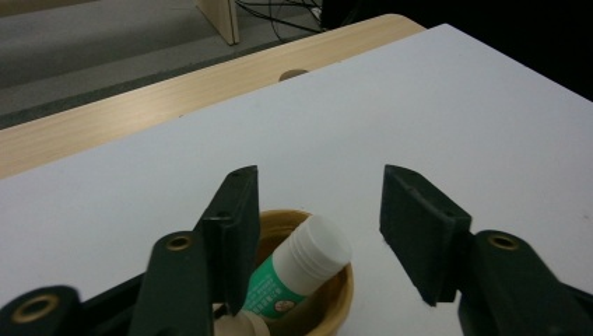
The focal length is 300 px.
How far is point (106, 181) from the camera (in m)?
0.26
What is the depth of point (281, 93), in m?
0.34
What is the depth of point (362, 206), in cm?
24.8
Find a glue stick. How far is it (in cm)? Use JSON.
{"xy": [312, 255], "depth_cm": 12.4}
